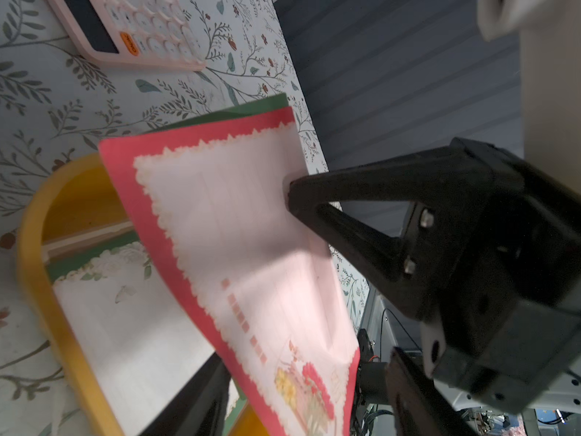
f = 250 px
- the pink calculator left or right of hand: Left
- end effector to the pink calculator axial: 17.8 cm
